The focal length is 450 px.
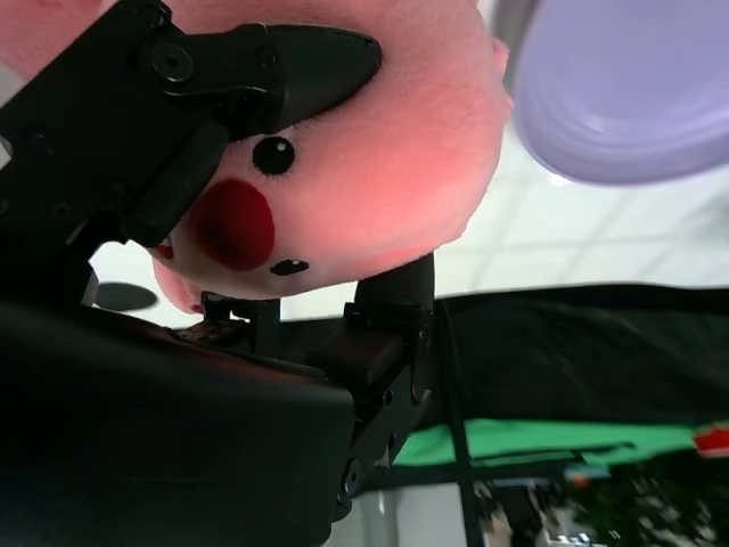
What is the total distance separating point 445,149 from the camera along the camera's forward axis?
3.80 inches

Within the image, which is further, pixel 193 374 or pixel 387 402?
pixel 387 402

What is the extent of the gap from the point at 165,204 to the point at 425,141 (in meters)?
0.054

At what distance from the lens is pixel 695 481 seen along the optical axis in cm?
381.7

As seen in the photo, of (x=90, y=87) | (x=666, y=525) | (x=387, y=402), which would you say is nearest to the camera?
(x=90, y=87)

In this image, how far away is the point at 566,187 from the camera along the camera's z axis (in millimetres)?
312

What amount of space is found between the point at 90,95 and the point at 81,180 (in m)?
0.012

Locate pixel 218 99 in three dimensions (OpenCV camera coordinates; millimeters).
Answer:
(-24, -28, 71)

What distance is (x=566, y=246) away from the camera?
15.27 inches

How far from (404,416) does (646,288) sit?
820 millimetres

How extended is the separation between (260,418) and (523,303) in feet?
2.353

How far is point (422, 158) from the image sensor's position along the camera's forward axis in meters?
0.095

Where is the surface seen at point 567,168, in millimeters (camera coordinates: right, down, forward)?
(119, -65, 266)

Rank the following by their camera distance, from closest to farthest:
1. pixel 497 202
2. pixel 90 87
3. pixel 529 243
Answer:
1. pixel 90 87
2. pixel 497 202
3. pixel 529 243

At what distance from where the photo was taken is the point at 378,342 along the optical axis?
0.115 m

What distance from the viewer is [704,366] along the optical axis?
77.5 cm

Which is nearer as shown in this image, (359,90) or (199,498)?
(199,498)

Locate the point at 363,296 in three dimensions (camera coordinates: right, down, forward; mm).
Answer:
(-1, 6, 127)

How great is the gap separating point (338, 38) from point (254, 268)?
0.049 meters

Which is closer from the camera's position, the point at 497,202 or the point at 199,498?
the point at 199,498

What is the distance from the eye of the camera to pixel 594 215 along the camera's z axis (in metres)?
0.347

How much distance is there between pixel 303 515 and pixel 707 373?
929 millimetres

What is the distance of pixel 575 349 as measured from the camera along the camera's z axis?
2.386 feet
